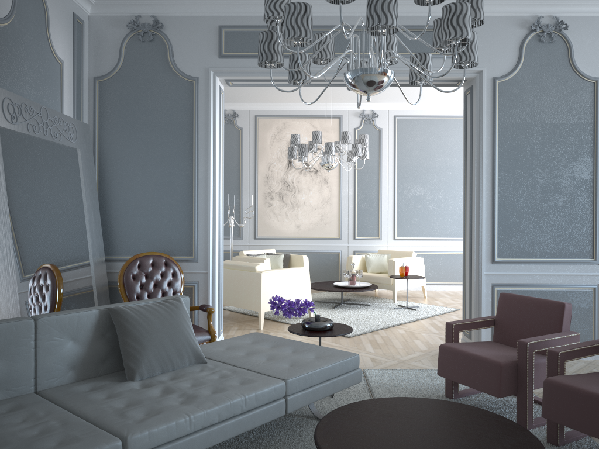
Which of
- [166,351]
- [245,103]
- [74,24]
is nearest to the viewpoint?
[166,351]

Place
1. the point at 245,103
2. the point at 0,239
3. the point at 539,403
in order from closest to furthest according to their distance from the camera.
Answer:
the point at 0,239 < the point at 539,403 < the point at 245,103

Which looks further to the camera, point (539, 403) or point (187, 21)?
point (187, 21)

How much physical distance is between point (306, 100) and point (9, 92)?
4961mm

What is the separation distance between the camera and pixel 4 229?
2.69 metres

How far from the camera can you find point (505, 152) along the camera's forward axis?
158 inches

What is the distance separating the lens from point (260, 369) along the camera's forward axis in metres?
2.49

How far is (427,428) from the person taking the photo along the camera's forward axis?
2122 mm

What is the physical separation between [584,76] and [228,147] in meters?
4.92

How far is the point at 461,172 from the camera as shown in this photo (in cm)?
765

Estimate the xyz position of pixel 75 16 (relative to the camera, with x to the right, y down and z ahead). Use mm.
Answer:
(-1639, -1458, 3790)

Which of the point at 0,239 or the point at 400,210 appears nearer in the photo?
the point at 0,239

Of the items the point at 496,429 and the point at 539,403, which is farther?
the point at 539,403

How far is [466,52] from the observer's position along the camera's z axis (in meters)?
2.28

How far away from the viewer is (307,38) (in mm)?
1994

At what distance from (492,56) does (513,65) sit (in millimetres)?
178

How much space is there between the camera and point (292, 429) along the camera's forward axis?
2.66 metres

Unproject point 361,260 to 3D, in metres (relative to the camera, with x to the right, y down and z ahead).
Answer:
(0.86, 0.62, 7.13)

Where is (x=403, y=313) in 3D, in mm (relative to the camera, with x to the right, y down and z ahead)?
(1166, 1097, 5823)

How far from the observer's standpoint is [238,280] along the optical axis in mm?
5289

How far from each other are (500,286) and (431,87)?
11.2 feet

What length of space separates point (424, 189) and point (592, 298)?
381cm

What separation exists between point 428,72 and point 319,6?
5.71 ft
